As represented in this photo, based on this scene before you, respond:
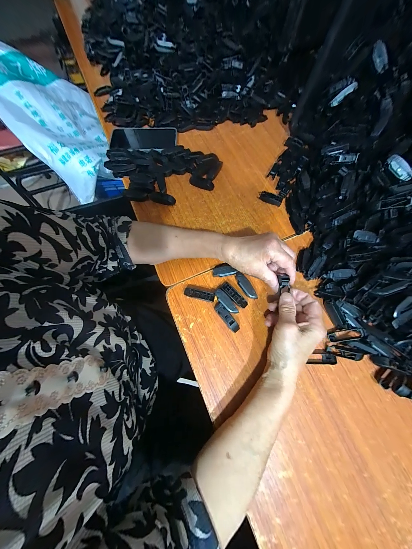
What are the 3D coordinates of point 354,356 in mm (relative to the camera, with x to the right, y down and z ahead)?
(248, 136, 290)

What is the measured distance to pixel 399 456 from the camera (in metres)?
0.266

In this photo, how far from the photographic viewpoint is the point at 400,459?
0.868 feet

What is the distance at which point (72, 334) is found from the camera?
8.22 inches

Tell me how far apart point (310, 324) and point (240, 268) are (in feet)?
0.431

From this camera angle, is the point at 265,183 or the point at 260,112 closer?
the point at 265,183

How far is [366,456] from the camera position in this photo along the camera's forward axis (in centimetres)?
26.4

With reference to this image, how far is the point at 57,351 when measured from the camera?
18.3cm

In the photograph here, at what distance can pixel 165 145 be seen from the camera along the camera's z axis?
1.391ft

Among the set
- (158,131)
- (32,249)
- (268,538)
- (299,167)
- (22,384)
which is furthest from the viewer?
(158,131)

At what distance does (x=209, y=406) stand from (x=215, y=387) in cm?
2.7

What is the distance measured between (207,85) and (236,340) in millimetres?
631

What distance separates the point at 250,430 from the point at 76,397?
215 millimetres

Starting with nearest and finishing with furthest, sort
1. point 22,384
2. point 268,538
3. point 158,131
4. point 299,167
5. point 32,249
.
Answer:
point 22,384 → point 32,249 → point 268,538 → point 299,167 → point 158,131

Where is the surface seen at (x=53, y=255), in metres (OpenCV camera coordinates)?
(-0.191, -0.023, 0.218)

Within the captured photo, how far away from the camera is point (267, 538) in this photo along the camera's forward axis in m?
0.236

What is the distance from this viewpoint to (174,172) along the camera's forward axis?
1.343 feet

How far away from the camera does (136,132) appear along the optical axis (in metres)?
0.442

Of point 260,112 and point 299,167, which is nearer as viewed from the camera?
point 299,167

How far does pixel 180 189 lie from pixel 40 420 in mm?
419

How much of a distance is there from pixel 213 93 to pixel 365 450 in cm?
80.5

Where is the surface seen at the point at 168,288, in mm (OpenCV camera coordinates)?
(-71, 26, 330)

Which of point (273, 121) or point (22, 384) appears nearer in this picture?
point (22, 384)
